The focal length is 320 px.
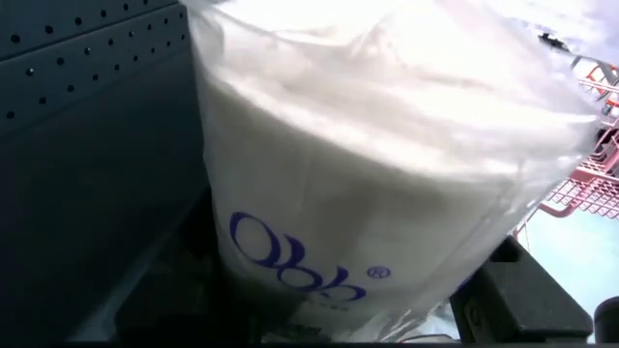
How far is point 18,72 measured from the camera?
23.2cm

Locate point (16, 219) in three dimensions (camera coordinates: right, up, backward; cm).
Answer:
(-17.7, -2.4, -19.3)

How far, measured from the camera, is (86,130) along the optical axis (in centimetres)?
25.4

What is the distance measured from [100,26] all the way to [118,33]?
0.017 metres

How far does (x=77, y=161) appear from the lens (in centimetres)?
23.1

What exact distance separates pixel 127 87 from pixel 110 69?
0.069 feet

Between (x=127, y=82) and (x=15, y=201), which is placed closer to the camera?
(x=15, y=201)

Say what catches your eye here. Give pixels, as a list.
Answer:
- pink cart [590,184]

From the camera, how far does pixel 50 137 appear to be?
24.1cm

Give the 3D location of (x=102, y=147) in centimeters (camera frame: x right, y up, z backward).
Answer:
(-16.1, 2.6, -24.7)

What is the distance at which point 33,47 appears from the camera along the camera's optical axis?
236 millimetres

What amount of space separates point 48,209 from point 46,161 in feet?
0.145

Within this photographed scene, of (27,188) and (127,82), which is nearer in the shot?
(27,188)

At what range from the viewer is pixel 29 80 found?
23.9 cm

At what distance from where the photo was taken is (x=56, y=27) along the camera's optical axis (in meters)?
0.245

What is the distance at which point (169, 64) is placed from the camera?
0.337 m
